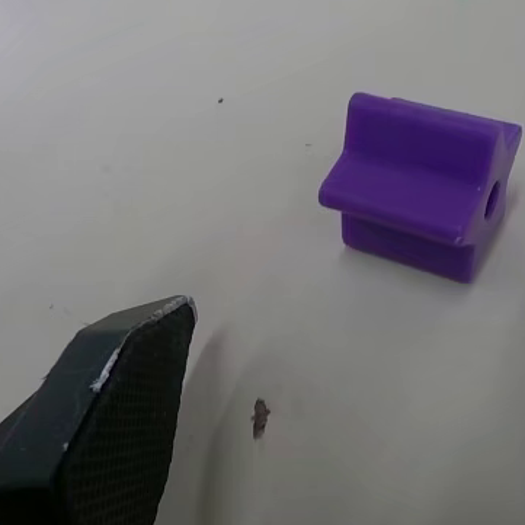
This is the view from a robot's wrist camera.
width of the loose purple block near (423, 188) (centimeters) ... 3.5
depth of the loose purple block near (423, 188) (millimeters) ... 102
